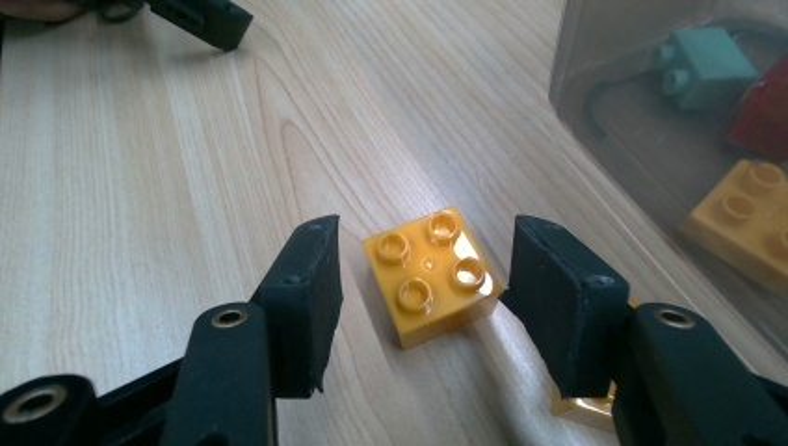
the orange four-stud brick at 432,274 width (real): 3.1 centimetres
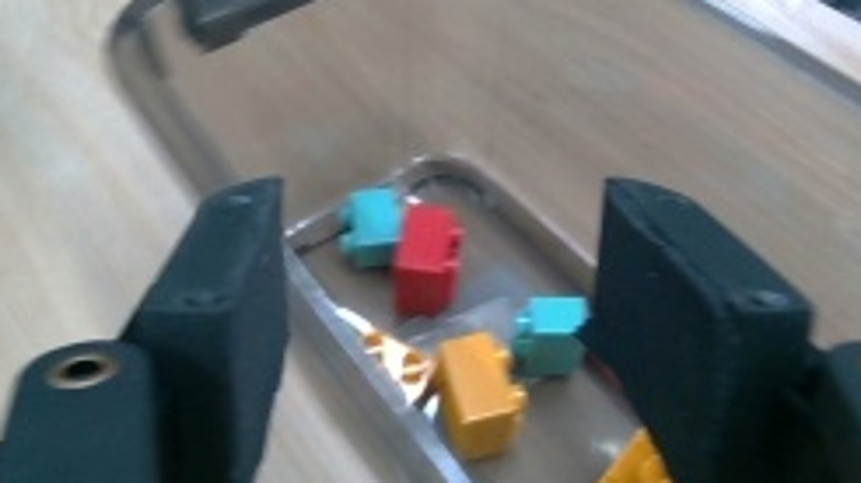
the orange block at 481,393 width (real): 2.8 centimetres
